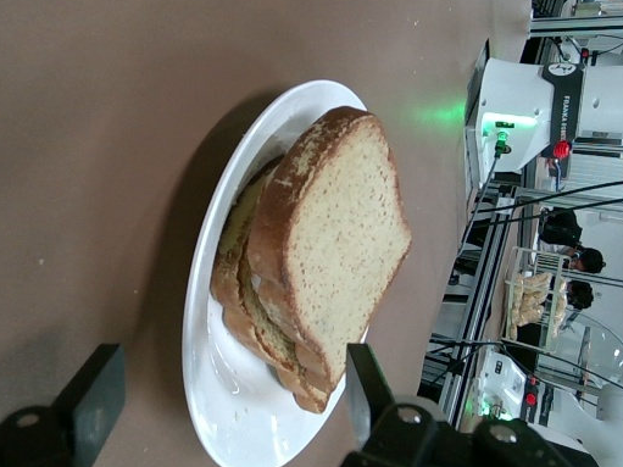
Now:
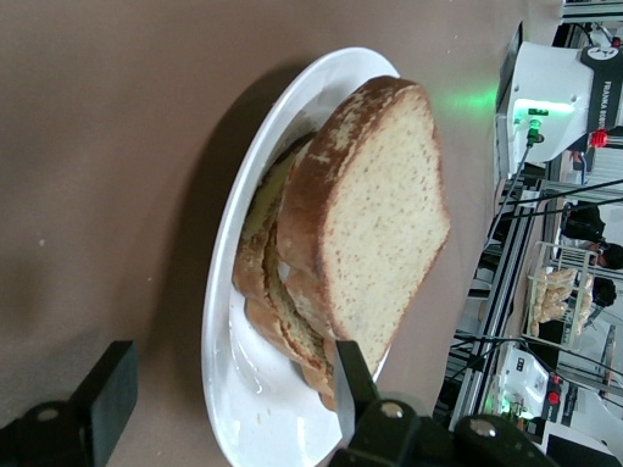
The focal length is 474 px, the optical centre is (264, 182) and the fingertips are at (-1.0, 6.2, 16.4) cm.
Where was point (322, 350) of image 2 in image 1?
[294, 353]
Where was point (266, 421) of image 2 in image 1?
[243, 419]
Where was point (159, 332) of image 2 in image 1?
[144, 335]
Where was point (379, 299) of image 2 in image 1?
[344, 305]
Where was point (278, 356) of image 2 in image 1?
[254, 360]
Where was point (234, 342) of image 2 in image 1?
[213, 347]
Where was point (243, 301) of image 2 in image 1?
[221, 309]
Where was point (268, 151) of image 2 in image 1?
[241, 174]
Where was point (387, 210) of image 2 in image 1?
[347, 225]
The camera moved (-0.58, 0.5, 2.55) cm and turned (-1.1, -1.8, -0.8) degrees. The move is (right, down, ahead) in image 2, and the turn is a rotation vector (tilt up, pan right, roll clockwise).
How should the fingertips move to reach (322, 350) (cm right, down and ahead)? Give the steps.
In image 1: (294, 353)
Lens distortion: small
Corrected for the turn = (294, 353) rotated by (1.1, 1.8, 0.8) degrees = (306, 344)
Parallax in x = 306 - 322 = -16 px
Pixels from centre = 306 - 264 = 42 px
Depth = (focal length × move right - pixels from centre × move ahead) / parallax = (474 × (-0.58) - 42 × 2.55) / (-16) = (-274.92 - 107.1) / (-16) = -382.02 / (-16) = 23.9 cm
Right of the camera = (x - centre x) × depth / focal length = (322 - 264) × 23.9 / 474 = 2.9 cm
Down from the camera = (y - centre y) × depth / focal length = (350 - 182) × 23.9 / 474 = 8.5 cm
From the fingertips = (right, down, depth) - fingertips = (2.9, 8.5, 23.9) - (-1.0, 6.2, 16.4) = (3.9, 2.3, 7.5) cm
Between the fingers? no
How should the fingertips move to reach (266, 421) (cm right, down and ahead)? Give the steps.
In image 1: (243, 419)
Lens distortion: small
Corrected for the turn = (243, 419) rotated by (1.1, 1.8, 0.8) degrees = (255, 407)
Parallax in y = 407 - 421 = -14 px
Pixels from centre = 407 - 182 = 225 px
Depth = (focal length × move down - pixels from centre × move ahead) / parallax = (474 × 0.5 - 225 × 2.55) / (-14) = (237 - 573.75) / (-14) = -336.75 / (-14) = 24.1 cm
Right of the camera = (x - centre x) × depth / focal length = (266 - 264) × 24.1 / 474 = 0.1 cm
Down from the camera = (y - centre y) × depth / focal length = (421 - 182) × 24.1 / 474 = 12.2 cm
From the fingertips = (right, down, depth) - fingertips = (0.1, 12.2, 24.1) - (-1.0, 6.2, 16.4) = (1.1, 6.0, 7.7) cm
Between the fingers? no
